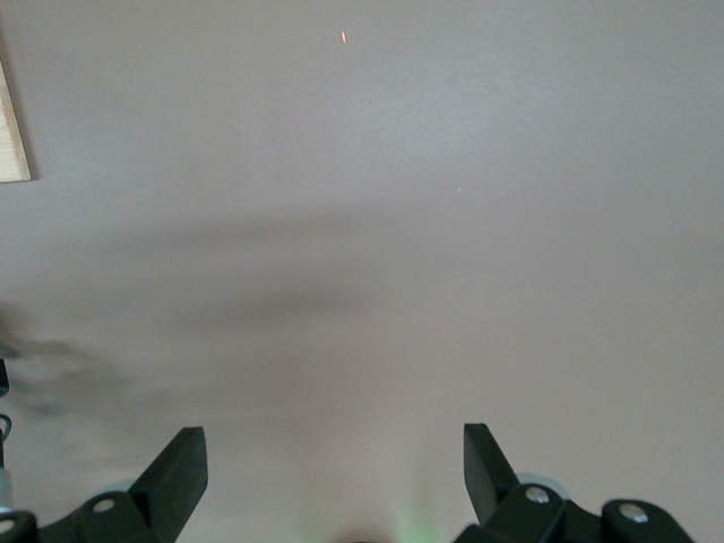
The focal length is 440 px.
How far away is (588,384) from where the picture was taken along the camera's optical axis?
24.58 inches

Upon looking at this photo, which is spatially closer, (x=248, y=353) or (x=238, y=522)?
(x=248, y=353)

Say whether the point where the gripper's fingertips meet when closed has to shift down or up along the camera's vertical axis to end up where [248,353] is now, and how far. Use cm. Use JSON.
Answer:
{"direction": "down", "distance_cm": 5.4}

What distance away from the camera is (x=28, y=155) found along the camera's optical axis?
21.87 inches

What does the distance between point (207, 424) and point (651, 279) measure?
2.162ft

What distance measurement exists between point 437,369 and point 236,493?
369 mm

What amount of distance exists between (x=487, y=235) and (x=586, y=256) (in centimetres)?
13.7

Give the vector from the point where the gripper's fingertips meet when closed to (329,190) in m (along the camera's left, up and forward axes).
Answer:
(0.034, 0.166, 0.400)

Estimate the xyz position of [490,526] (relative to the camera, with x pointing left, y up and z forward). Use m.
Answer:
(-0.026, -0.053, 0.091)

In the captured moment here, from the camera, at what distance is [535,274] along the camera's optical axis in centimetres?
58.7

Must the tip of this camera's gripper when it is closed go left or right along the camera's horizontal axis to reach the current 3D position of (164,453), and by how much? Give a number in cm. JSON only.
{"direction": "left", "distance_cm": 4.9}

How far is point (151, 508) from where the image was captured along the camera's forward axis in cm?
11.3

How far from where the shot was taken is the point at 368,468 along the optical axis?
0.66 m

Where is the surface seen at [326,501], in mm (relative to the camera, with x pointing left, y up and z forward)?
(60, -355, 677)

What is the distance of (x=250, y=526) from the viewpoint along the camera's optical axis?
2.261 ft

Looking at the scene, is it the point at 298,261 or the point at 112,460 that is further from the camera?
the point at 112,460

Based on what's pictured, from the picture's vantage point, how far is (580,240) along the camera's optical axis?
0.57m

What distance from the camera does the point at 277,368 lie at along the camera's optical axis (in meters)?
0.62

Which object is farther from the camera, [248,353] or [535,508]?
[248,353]

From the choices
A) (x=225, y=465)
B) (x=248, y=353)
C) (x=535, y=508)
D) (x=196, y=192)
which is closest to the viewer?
(x=535, y=508)

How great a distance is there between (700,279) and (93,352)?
849 millimetres

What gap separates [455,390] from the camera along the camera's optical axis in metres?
0.63

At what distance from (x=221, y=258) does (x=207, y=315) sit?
0.275ft

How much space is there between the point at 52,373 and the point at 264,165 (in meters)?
0.43

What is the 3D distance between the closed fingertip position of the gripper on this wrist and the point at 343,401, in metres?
0.49

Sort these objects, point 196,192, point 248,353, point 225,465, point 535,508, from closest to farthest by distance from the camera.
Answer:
1. point 535,508
2. point 196,192
3. point 248,353
4. point 225,465

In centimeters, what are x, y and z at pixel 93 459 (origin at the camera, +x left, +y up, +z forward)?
(41.5, -28.5, 66.2)
